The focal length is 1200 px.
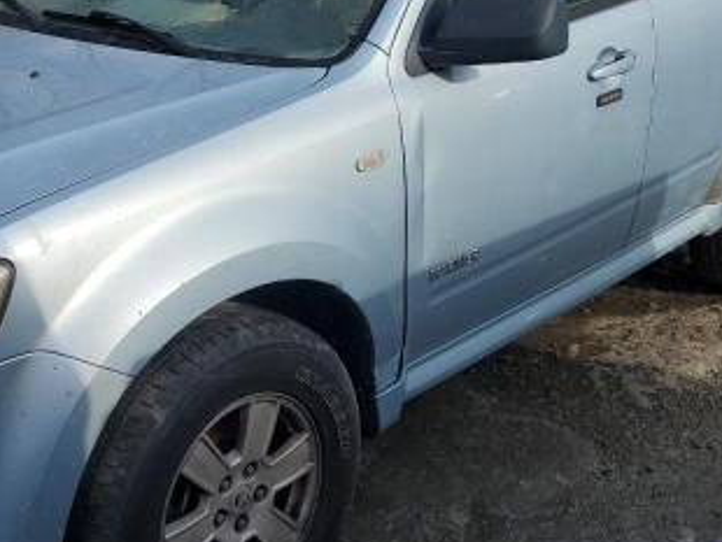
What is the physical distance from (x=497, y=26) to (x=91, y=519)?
1.41 meters

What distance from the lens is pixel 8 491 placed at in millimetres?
2168

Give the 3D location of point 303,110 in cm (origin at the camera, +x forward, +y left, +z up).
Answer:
(265, 13, 36)

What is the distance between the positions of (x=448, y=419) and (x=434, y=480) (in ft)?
1.13

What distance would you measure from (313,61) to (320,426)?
86 cm

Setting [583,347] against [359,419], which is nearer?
[359,419]

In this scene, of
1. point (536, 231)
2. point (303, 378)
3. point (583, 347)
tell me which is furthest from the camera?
point (583, 347)

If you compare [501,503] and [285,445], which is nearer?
[285,445]

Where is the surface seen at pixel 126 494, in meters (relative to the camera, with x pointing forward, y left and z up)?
(2.30, 0.45, -0.43)

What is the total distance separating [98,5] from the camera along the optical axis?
129 inches

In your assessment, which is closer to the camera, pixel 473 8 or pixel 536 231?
pixel 473 8

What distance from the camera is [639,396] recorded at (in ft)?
13.2

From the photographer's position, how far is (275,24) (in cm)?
299

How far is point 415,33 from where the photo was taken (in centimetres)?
290

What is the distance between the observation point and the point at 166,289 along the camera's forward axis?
2.32 m

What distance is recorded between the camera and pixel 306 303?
2.80 metres

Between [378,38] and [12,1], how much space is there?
1277mm

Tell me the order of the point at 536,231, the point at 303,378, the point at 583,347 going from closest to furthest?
the point at 303,378, the point at 536,231, the point at 583,347

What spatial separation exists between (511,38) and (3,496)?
1488mm

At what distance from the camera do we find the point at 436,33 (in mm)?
2885

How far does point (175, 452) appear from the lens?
93.3 inches

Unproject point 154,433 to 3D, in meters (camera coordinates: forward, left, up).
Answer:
(2.32, 0.40, -0.32)

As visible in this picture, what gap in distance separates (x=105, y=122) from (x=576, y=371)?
2.16 metres
